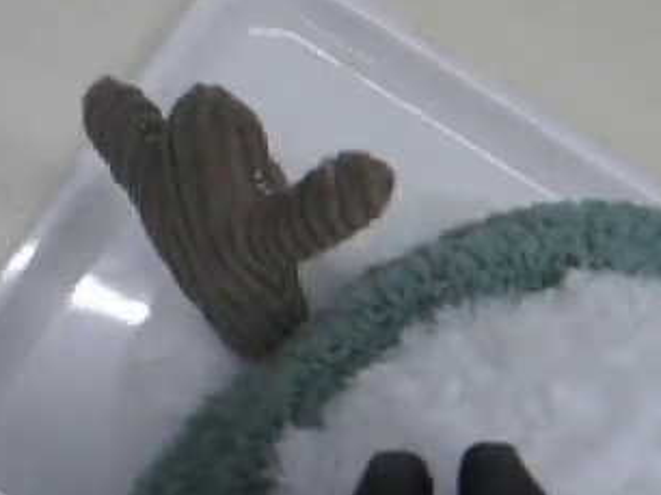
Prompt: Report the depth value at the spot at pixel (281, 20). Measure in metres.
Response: 0.333

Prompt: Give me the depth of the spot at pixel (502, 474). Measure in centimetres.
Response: 10.6

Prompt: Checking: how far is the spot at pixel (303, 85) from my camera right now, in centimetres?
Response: 33.0

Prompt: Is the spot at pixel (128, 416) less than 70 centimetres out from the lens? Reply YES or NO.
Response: YES

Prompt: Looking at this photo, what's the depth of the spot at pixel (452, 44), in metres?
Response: 0.341

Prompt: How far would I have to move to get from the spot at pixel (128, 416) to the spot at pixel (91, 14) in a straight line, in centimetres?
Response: 12.0

